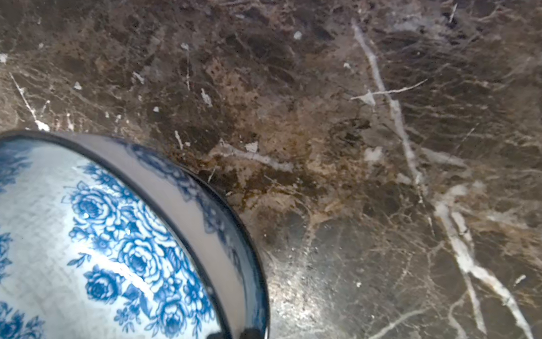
Judging from the image, how far is pixel <55, 115> from pixel <46, 16>? Measure in cm. Return JSON. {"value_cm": 5.5}
Which has the larger depth value, pixel <55, 115> or pixel <494, 23>? Return JSON. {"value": "pixel <55, 115>"}
Is pixel <231, 170> more distant from the camera than 10 cm? Return JSON. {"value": true}
How far is pixel <177, 121> from me, looking through this camera? Measure in cm. Return JSON. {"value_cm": 18.2}
What depth does the camera see pixel <62, 167> at? Measure in cm. Return JSON. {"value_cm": 11.9}
Range to pixel <58, 219>? Measure in cm. Return JSON. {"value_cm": 13.6}
Give me the depth of pixel <46, 16>. Measure in cm. Return JSON. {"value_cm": 18.3}
How far is pixel <58, 219> located from pixel <62, 167>? Measure in cm. Return JSON. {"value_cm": 3.0}
